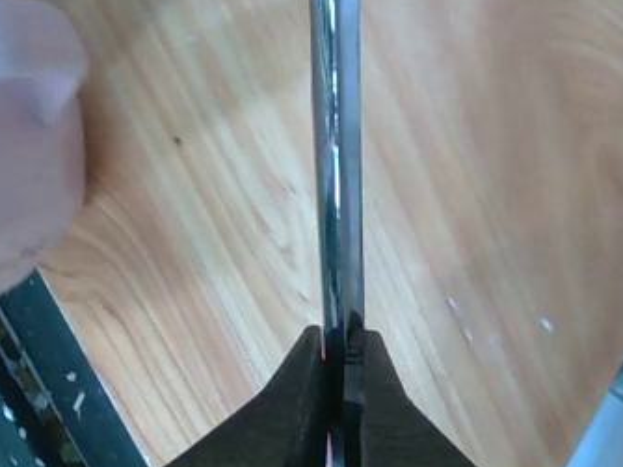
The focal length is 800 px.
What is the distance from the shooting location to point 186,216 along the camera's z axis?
0.780 feet

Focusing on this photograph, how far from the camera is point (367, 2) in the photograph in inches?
8.05

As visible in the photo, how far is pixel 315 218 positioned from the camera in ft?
0.737

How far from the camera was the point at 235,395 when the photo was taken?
9.80 inches

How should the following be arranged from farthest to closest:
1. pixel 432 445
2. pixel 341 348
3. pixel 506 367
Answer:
pixel 506 367, pixel 341 348, pixel 432 445

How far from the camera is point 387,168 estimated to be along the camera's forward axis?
0.703ft

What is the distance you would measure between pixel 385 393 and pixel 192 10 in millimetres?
145

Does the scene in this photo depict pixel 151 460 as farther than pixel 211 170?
Yes

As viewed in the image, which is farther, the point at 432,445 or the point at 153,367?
the point at 153,367

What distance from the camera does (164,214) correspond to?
24.0 centimetres

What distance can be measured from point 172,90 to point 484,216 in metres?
0.094

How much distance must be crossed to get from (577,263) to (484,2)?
0.232ft

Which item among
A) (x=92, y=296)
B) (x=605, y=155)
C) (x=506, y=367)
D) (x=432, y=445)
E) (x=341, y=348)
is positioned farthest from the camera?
(x=92, y=296)

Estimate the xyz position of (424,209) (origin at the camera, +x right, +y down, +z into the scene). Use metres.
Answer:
(0.031, -0.006, 0.214)

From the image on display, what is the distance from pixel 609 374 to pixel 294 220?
96mm

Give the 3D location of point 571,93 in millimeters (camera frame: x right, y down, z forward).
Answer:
(65, -35, 194)

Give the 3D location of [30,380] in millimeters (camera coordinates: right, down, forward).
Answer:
(-94, 50, 279)

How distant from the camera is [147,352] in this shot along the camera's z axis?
0.255 m

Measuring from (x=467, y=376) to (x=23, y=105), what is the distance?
13.5 cm

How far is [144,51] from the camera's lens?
228 mm

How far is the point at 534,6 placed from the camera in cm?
19.1

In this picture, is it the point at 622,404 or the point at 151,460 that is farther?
the point at 151,460

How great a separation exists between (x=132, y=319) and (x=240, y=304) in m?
0.037
